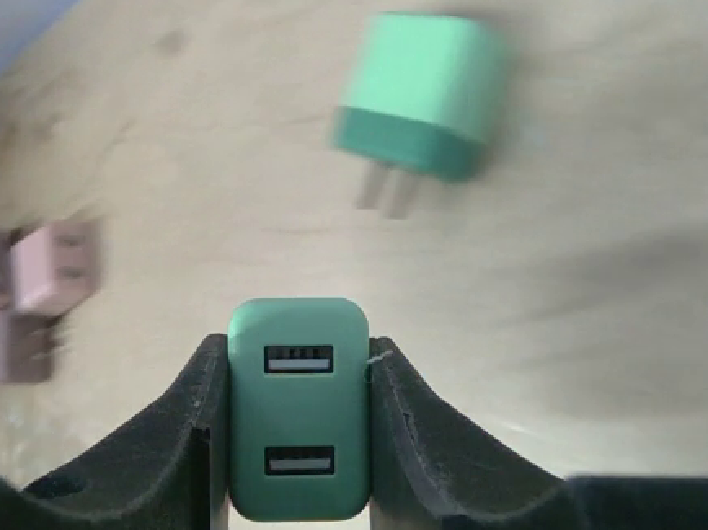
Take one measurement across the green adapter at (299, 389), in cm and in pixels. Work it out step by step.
True size ≈ 3.8 cm
Edge pixels: (299, 299), (299, 519)
Size in pixels = 519 - 299 = 220 px
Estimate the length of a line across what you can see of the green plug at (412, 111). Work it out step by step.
True size ≈ 4.7 cm
Edge pixels: (348, 90), (489, 136)
Size in pixels = √((489 - 348)² + (136 - 90)²) = 148 px
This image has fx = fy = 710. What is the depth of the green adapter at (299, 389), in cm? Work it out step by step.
Depth = focal length · true size / size in pixels = 710 · 3.8 / 220 = 12.3 cm
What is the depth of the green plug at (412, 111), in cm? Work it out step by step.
Depth = focal length · true size / size in pixels = 710 · 4.7 / 148 = 22.5 cm
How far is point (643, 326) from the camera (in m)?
0.184
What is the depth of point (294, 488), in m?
0.120
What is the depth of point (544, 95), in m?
0.210
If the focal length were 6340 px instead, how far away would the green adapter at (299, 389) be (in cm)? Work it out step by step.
Depth = focal length · true size / size in pixels = 6340 · 3.8 / 220 = 109.5 cm
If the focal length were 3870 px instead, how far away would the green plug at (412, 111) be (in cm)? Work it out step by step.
Depth = focal length · true size / size in pixels = 3870 · 4.7 / 148 = 122.9 cm
